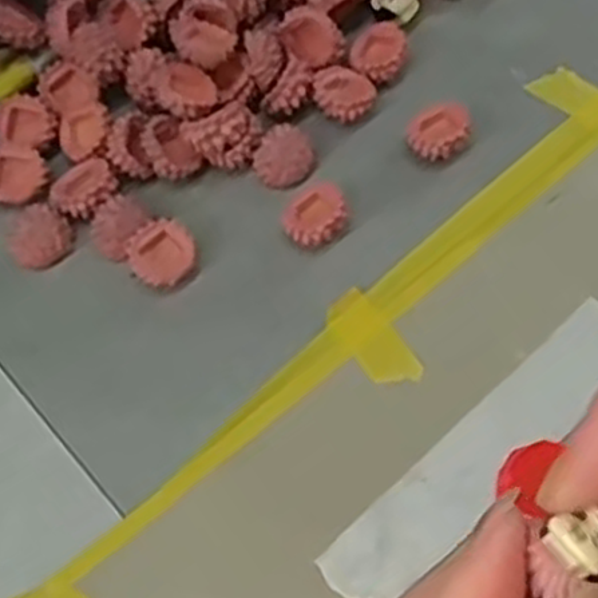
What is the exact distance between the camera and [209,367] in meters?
0.29

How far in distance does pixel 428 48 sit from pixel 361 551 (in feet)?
0.57

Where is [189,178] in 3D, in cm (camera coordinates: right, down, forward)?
(-3.5, -3.9, 31.4)

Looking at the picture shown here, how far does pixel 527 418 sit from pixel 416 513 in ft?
0.14

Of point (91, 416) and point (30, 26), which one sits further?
point (30, 26)

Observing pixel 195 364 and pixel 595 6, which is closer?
pixel 195 364

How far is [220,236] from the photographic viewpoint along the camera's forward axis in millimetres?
305

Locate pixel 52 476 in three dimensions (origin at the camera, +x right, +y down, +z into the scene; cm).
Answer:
(-7.0, 5.1, 27.7)

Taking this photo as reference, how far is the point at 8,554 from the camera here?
10.57 inches

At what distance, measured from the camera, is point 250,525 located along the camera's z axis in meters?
0.26

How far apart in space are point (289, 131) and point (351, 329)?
0.07 metres

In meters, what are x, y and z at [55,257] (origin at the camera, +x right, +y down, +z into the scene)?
(-0.076, -0.013, 0.304)

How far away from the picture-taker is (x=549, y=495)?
7.37 inches

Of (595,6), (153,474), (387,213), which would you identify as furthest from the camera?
(595,6)

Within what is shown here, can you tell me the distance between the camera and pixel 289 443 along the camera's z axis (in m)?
0.27

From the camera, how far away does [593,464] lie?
7.15 inches

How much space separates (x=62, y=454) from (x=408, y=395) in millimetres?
102

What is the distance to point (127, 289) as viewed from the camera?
0.986 feet

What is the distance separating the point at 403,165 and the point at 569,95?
0.06m

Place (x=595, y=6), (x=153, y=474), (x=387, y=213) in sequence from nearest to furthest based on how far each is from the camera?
(x=153, y=474) → (x=387, y=213) → (x=595, y=6)

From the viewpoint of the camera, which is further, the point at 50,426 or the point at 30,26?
the point at 30,26

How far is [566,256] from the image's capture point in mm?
291

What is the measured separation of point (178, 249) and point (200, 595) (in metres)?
0.10
